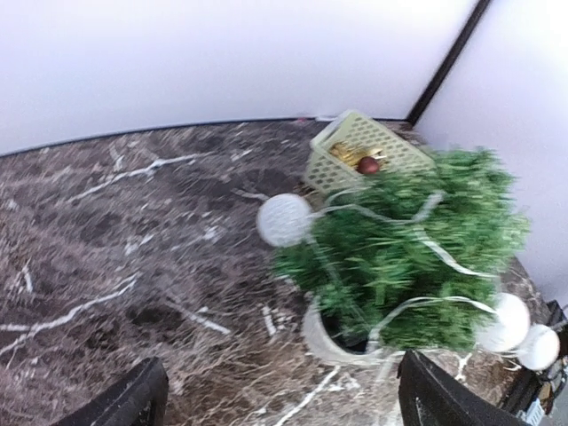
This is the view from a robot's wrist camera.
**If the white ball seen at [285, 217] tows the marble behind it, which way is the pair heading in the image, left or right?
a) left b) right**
b

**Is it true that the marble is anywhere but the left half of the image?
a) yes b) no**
b

